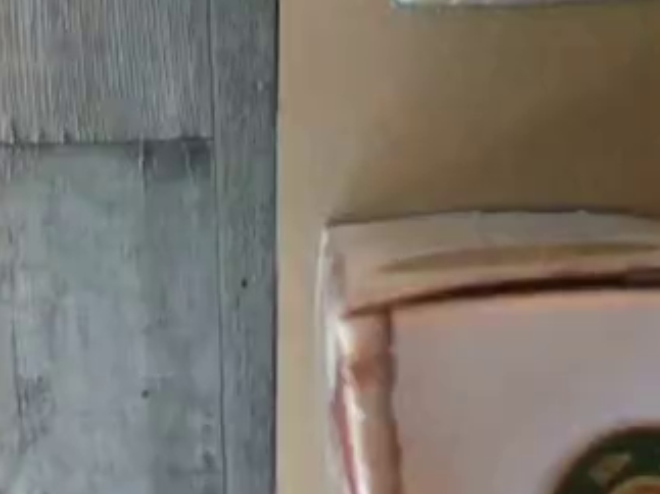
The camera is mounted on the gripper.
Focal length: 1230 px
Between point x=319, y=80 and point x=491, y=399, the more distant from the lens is point x=319, y=80.
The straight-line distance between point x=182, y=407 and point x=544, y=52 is 6.6 inches.
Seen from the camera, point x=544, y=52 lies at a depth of 12.2 inches.
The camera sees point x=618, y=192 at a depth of 12.2 inches.
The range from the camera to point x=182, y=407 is 15.6 inches.
